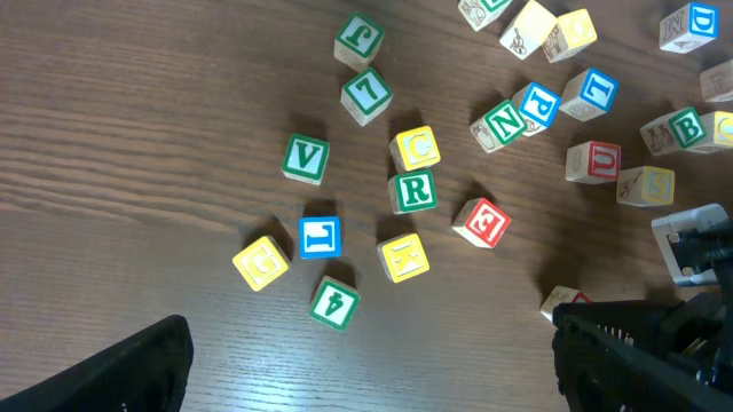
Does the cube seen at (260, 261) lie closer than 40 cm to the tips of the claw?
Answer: yes
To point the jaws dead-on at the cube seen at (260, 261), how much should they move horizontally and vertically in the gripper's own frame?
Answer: left: 7.9 cm / down: 8.3 cm
